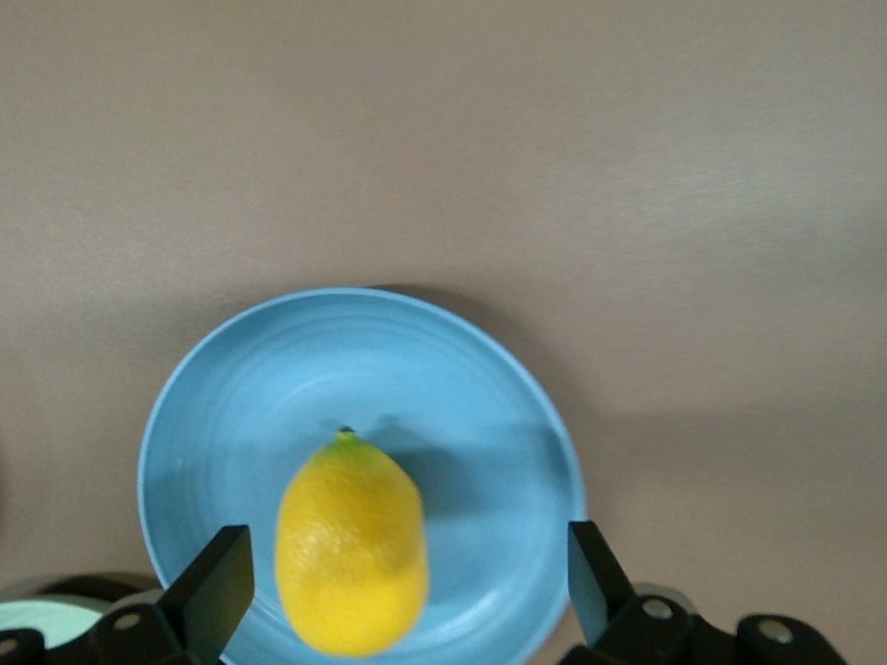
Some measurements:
> In the gripper's frame of reference, is the blue plate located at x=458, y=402 up or down from the jaws' axis, and how much?
(a) 21 mm down
(b) 21 mm up
(b) 21 mm up
> From the wrist cam's point of view, where is the lemon relative to the gripper's aim, horizontally and vertically?
(a) 23 mm to the left, then 20 mm down
(b) 23 mm to the right, then 20 mm down
(c) 23 mm to the left, then 20 mm up
(d) 23 mm to the right, then 20 mm up
(a) 23 mm to the left, then 20 mm down
> What side-to-side motion aligns the claw with the blue plate, in millimeters?
17 mm to the right.
> How far must the jaws travel forward to reach the level of the blue plate?
(a) 79 mm
(b) 46 mm
(c) 15 mm
(d) 26 mm
(a) 79 mm
